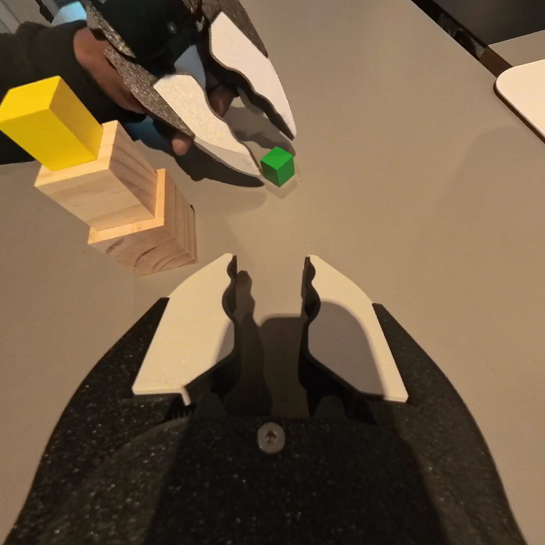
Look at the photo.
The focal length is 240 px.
The scene depth at the spot at pixel [39, 97] is 0.099 meters.
In camera coordinates, the black sleeve seen at [33, 66] has a depth of 0.219 meters.
The spot at pixel [247, 170] lies at roughly 0.194 meters from the camera.
